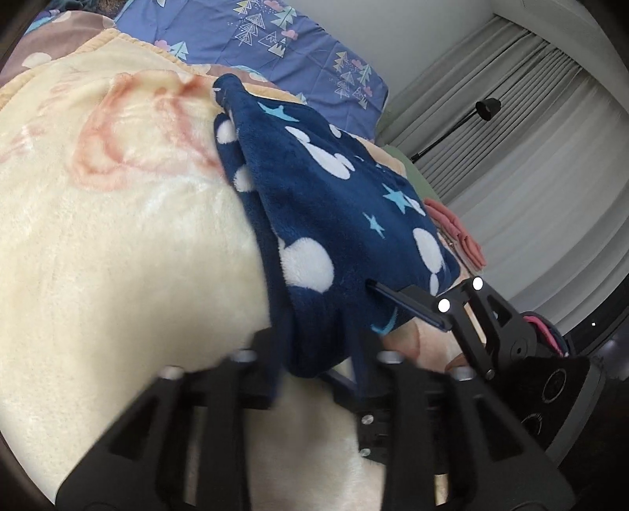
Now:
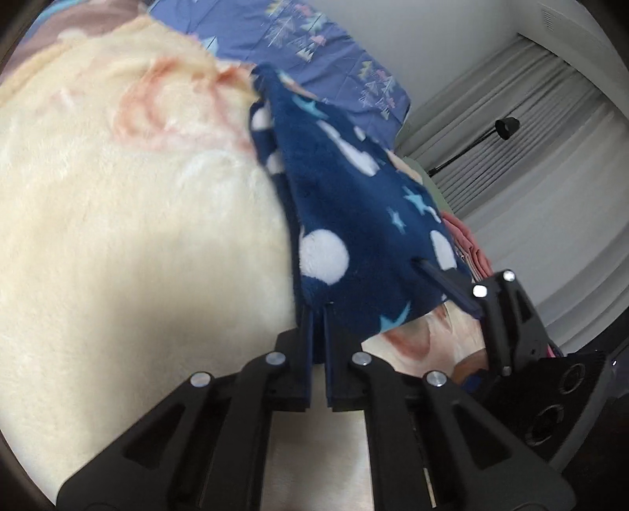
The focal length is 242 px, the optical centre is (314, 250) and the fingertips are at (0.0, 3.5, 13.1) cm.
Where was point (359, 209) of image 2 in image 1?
[337, 216]
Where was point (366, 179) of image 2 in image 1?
[341, 184]
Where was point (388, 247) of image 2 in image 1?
[371, 253]
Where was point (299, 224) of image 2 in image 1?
[276, 238]
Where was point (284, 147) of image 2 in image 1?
[252, 158]
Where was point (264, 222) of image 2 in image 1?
[232, 251]
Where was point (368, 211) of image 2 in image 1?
[346, 218]
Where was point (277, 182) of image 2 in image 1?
[246, 201]
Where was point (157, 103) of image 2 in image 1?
[115, 133]
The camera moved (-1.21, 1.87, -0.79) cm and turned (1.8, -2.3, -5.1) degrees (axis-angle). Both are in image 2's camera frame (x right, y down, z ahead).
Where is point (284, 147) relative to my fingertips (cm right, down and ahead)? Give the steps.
Match in image 1: (252, 158)
Lens distortion: too large to triangulate
Depth ~ 17.1 cm
Right of the camera ~ -2.2 cm
Down from the camera ~ -7.9 cm
From the fingertips = (right, down, depth) - fingertips = (-2.2, -7.9, 17.1) - (0.0, 3.5, 13.1) = (-2.2, -11.4, 4.0) cm
Between the fingers? no
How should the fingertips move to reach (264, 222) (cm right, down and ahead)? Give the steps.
Match in image 1: (232, 251)
Lens distortion: small
Without the rotation = (232, 251) rotated by (-1.8, 2.3, 5.1) degrees = (243, 252)
Disparity in y = 252 - 222 = 30 px
Pixels from centre = 252 - 250 = 2 px
Depth = (focal length * move down - pixels from centre * move ahead) / disparity = (242 * 1.87 - 2 * (-0.79)) / 30 = (452.54 - (-1.58)) / 30 = 454.12 / 30 = 15.1 cm
Right of the camera = (x - centre x) * depth / focal length = (264 - 314) * 15.1 / 242 = -3.1 cm
Down from the camera = (y - centre y) * depth / focal length = (222 - 250) * 15.1 / 242 = -1.7 cm
From the fingertips = (right, down, depth) - fingertips = (-3.1, -1.7, 15.1) - (0.0, 3.5, 13.1) = (-3.1, -5.2, 2.0) cm
Between the fingers? no
